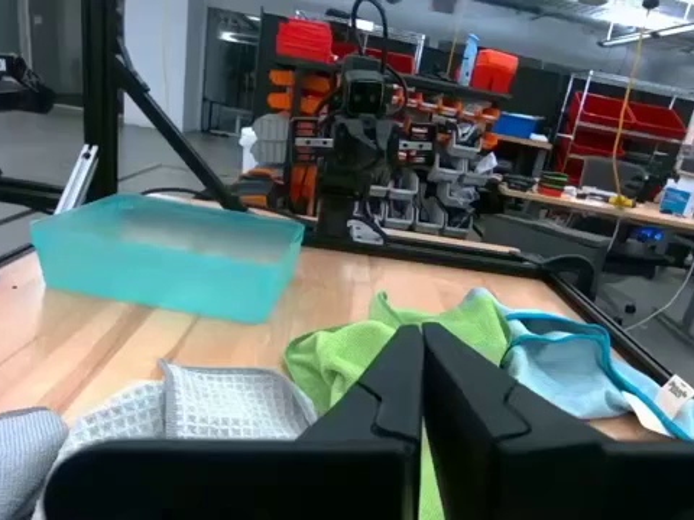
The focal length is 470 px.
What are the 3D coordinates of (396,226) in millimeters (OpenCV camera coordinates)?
(263, -177, 2431)

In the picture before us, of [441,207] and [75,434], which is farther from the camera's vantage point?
[441,207]

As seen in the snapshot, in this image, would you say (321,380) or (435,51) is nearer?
(321,380)

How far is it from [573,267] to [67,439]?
74.4 centimetres

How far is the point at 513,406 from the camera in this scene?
65 millimetres

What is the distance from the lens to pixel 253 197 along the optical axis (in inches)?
95.20

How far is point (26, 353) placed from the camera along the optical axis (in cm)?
39.1

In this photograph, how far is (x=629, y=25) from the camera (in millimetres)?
4462

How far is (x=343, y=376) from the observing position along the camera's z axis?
351 mm

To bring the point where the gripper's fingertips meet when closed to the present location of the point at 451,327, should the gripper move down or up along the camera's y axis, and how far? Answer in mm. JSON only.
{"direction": "down", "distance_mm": 44}

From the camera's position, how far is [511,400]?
6.7 centimetres

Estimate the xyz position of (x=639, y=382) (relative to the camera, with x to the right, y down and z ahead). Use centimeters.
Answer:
(29.7, 12.4, 45.5)

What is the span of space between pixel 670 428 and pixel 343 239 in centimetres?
50.5

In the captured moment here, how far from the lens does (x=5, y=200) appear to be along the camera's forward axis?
74.3 centimetres

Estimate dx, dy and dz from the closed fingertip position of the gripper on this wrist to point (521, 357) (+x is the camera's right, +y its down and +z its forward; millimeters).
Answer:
(149, 74, 326)

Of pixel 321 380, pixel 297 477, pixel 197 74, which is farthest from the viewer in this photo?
pixel 197 74

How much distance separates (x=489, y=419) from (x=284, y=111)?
2.867 metres

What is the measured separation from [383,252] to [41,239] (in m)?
0.462

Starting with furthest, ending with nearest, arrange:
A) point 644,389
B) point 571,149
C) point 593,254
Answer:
point 571,149 > point 593,254 > point 644,389

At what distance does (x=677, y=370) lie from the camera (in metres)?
2.413

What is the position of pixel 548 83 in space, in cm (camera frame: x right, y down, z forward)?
(196.7, -172.5, 443.6)

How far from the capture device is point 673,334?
9.492 ft

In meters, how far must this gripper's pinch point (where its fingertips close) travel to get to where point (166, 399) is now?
0.231

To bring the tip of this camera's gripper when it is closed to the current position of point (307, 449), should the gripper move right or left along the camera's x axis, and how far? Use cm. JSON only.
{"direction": "left", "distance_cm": 1.9}

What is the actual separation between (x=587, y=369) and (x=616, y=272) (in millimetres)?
2747

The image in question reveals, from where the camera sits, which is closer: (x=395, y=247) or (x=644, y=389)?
(x=644, y=389)
